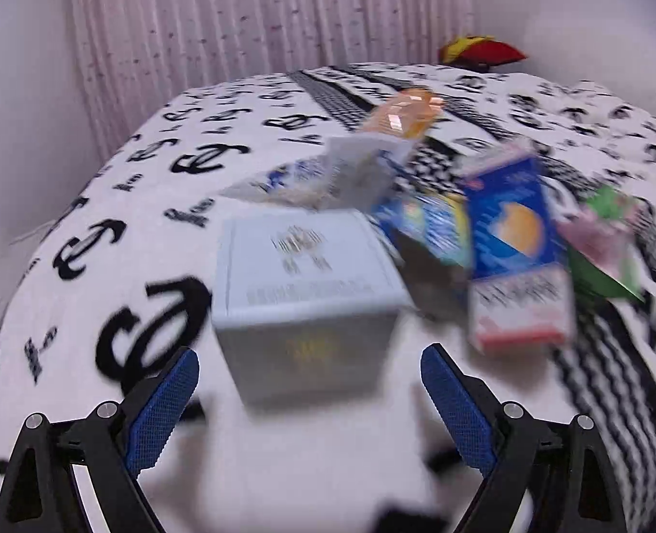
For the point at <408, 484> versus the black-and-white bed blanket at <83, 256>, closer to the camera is the point at <408, 484>.
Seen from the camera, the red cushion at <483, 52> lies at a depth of 1.333 m.
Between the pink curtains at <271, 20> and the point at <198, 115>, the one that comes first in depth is the point at <198, 115>.
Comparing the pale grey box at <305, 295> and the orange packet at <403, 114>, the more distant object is the orange packet.
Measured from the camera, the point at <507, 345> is 0.115 m away.
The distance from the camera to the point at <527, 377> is 0.124 m.
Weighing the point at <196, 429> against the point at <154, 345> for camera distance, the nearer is the point at <196, 429>.
